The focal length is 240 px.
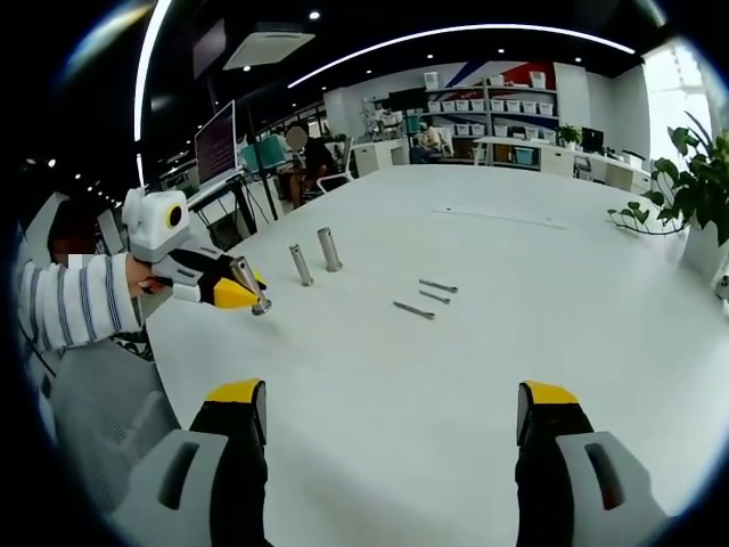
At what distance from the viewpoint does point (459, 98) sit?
155.92 inches

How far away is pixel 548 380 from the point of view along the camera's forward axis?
0.156 meters

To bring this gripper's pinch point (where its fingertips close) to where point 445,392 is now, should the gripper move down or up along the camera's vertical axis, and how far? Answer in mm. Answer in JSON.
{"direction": "down", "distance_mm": 31}

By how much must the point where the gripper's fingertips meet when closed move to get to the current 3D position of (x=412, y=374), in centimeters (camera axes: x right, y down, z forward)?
(2.5, 2.1, 7.0)

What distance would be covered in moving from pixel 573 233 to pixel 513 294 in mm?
248

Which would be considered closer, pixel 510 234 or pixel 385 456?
pixel 385 456

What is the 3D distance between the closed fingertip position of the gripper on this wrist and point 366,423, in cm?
6.5

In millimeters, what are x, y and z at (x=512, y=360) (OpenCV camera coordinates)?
(118, 73, 183)

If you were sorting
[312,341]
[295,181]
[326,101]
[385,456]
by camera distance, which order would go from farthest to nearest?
[326,101] > [295,181] > [312,341] > [385,456]

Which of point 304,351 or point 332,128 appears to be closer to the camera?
point 304,351

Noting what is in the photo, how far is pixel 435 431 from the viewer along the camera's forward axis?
0.149 metres

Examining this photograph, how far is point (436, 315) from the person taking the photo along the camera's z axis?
25.0 cm

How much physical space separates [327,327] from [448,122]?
5.635 meters

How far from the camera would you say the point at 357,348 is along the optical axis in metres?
0.230

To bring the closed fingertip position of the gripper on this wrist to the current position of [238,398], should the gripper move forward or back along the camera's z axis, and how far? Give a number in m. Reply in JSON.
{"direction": "back", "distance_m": 0.061}

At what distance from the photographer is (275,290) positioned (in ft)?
1.127

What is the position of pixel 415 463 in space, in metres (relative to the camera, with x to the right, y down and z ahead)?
(0.025, 0.129, 0.131)

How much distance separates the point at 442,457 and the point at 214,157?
92.3cm

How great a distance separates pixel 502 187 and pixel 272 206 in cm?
175.3

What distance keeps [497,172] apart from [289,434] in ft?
3.097

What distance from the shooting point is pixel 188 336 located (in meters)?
0.279

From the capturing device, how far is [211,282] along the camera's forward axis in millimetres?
199

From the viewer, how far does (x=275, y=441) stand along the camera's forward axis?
0.502 feet

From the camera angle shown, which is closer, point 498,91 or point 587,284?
point 587,284

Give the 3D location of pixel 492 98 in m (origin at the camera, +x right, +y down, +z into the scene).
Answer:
(2.323, -3.704, 3.532)

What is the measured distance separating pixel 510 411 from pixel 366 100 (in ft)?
21.571

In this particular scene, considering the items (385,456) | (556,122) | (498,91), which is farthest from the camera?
(498,91)
